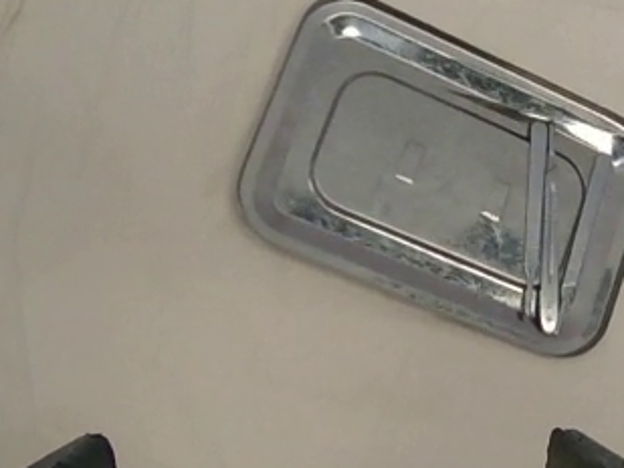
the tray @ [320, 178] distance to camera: 48 centimetres
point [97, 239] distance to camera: 45 centimetres
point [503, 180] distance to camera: 49 centimetres
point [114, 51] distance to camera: 47 centimetres
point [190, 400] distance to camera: 44 centimetres
